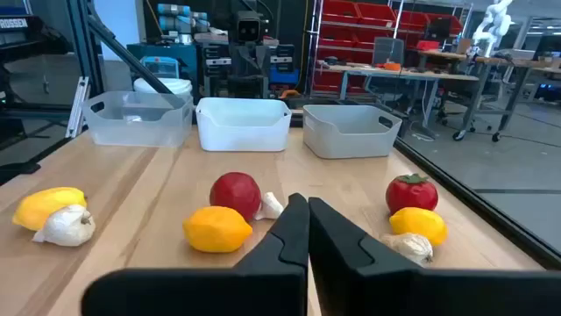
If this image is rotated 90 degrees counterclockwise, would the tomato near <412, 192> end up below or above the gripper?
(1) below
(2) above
2
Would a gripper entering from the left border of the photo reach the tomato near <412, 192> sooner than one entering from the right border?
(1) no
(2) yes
1
